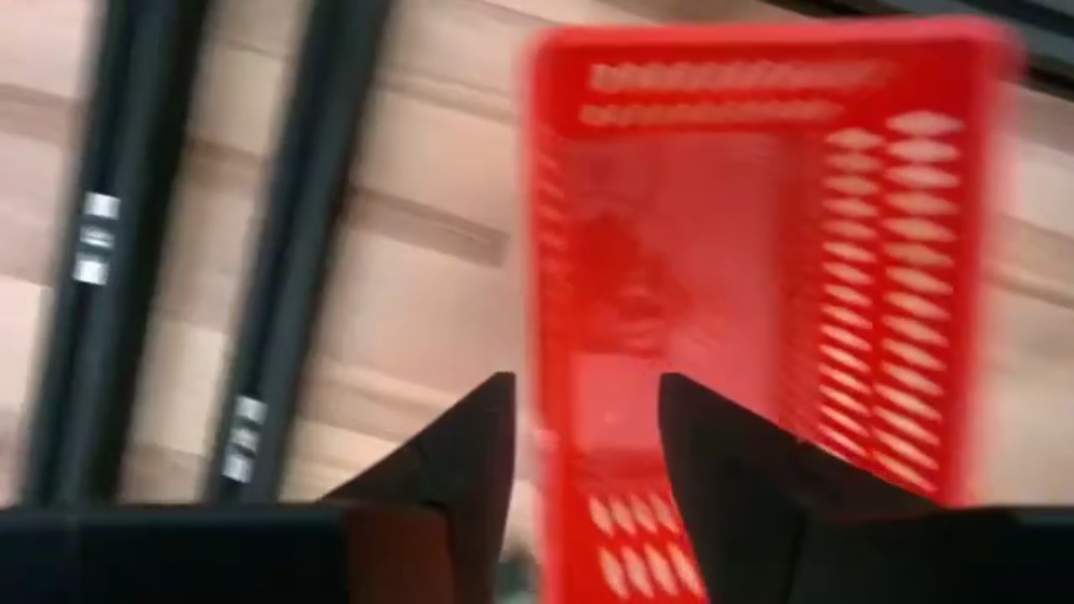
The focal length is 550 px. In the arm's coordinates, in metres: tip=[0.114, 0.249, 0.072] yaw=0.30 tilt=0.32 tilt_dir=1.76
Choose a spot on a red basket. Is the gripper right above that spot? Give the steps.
Red basket: at (762, 168)
Spot straight below the gripper: (565, 359)
Offset right in the picture ≈ 0.064 m
Offset up in the picture ≈ 0.062 m
Picture right, in the arm's axes = (cos(yaw), sin(yaw)) = (cos(0.30), sin(0.30)) = (0.955, 0.296)
Picture up, in the arm's axes = (-sin(yaw), cos(yaw)) = (-0.296, 0.955)
Move = offset right * picture right + offset up * picture up = 0.064 * (0.955, 0.296) + 0.062 * (-0.296, 0.955) = (0.043, 0.078) m
Target = tip + move = (0.114, 0.249) + (0.043, 0.078) = (0.157, 0.327) m
Distance to move = sqrt(0.043^2 + 0.078^2) = 0.089 m
Lined up (within 0.02 m)? 0.089 >= 0.02, so no
